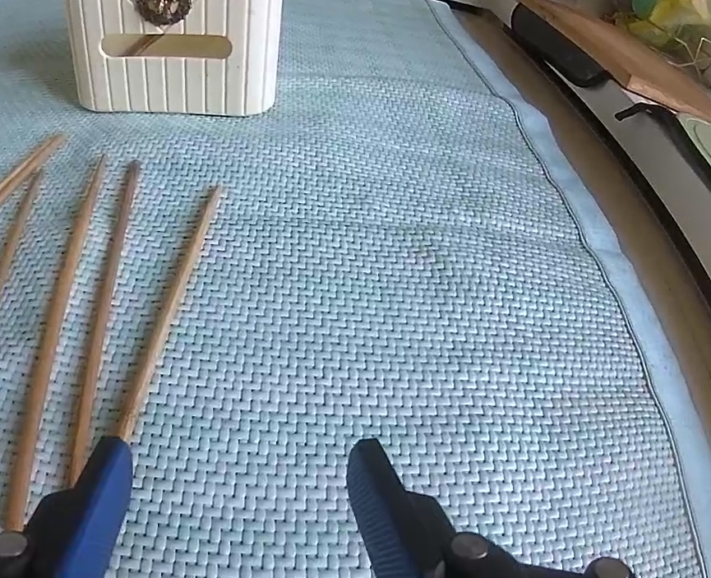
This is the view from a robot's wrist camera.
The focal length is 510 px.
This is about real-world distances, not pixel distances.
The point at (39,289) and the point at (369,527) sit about 0.205 m from each other.
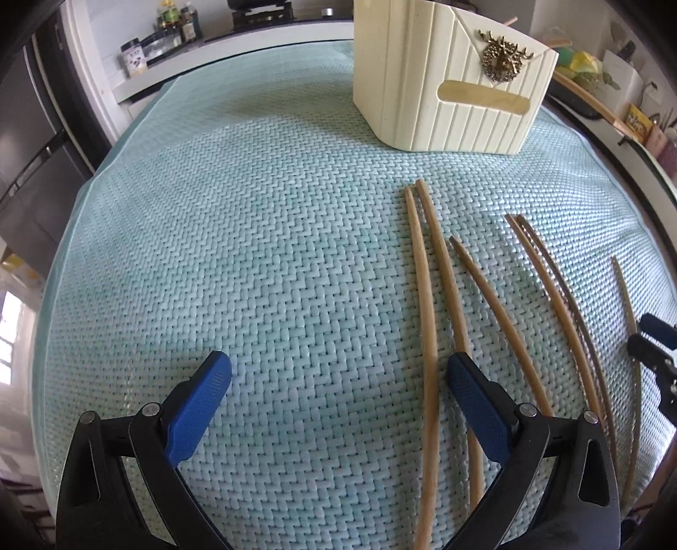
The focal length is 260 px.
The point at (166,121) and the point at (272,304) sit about 0.331 m from each other.
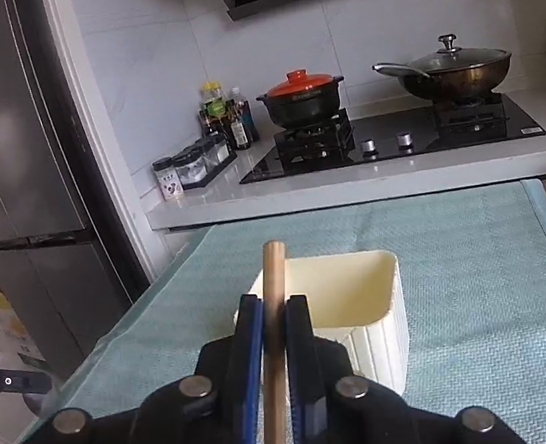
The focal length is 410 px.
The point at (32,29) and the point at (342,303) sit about 0.972 m from each other.
